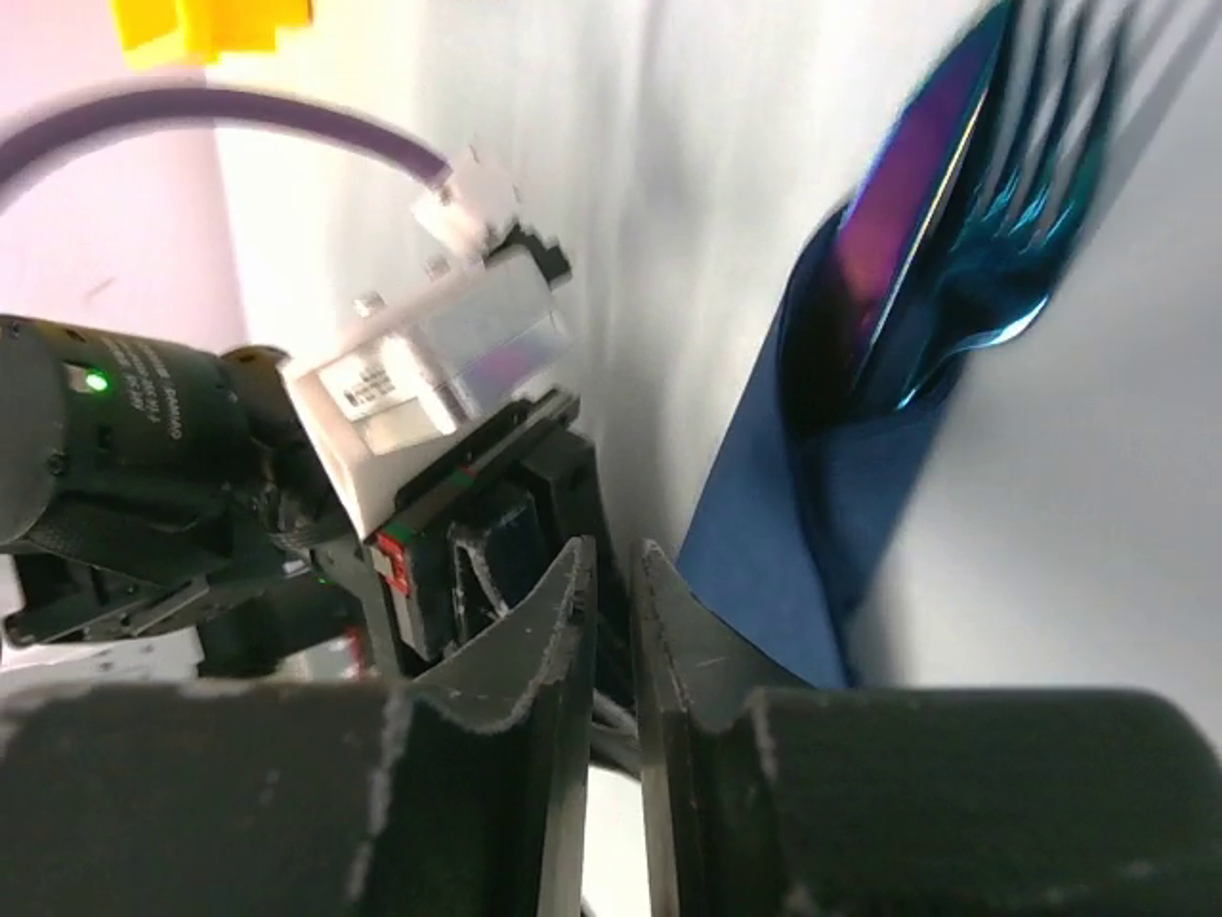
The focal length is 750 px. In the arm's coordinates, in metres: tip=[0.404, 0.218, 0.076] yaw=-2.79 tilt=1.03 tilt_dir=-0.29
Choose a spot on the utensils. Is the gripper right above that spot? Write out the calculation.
Utensils: pixel (915, 176)
Where the gripper would land: (795, 487)
Error right in the image ≈ 0.024 m
Error up in the image ≈ 0.069 m
Image right, in the arm's axes = (cos(yaw), sin(yaw)) = (cos(-2.79), sin(-2.79)) = (-0.939, -0.344)
Image up, in the arm's axes = (-sin(yaw), cos(yaw)) = (0.344, -0.939)
Move = error right × image right + error up × image up = 0.024 × (-0.939, -0.344) + 0.069 × (0.344, -0.939) = (0.001, -0.073) m
Target = tip + move = (0.404, 0.218) + (0.001, -0.073) = (0.405, 0.145) m
Length of the move = √(0.001² + (-0.073)²) = 0.073 m
Lined up (within 0.02 m)? 0.073 ≥ 0.02, so no
